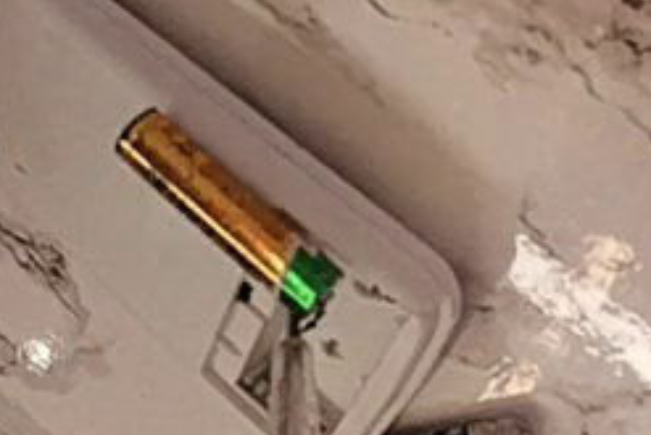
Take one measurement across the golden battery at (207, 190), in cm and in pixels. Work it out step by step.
Actual size ≈ 4.5 cm
Endpoints: (129, 124), (328, 294)
Size in the image = sqrt((328 - 129)^2 + (294 - 124)^2) = 262 px
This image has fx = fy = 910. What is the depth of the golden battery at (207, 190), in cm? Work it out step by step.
Distance = focal length * actual size / size in the image = 910 * 4.5 / 262 = 15.6 cm
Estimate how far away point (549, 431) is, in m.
0.155
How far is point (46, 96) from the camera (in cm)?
18.2
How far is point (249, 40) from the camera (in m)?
0.172
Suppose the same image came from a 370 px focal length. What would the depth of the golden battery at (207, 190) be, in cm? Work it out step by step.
Distance = focal length * actual size / size in the image = 370 * 4.5 / 262 = 6.4 cm
